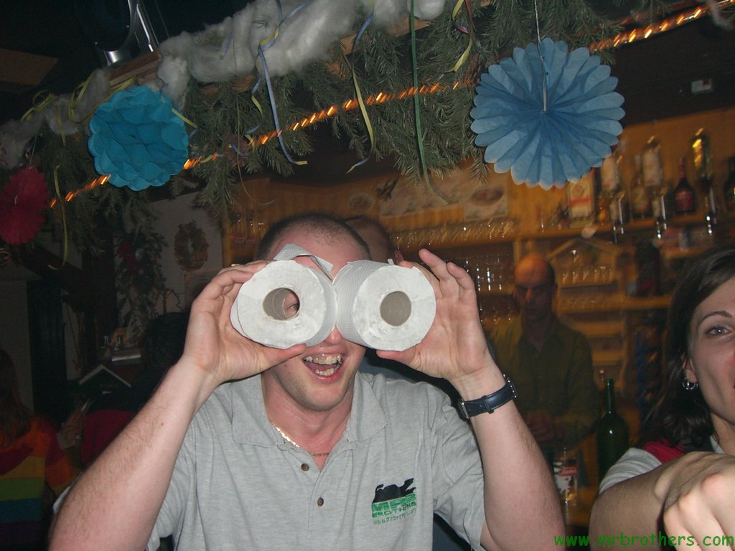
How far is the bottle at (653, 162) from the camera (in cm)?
340.0
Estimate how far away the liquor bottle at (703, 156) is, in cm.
330.0
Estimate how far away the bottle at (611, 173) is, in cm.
350.0
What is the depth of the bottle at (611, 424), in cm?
250.0
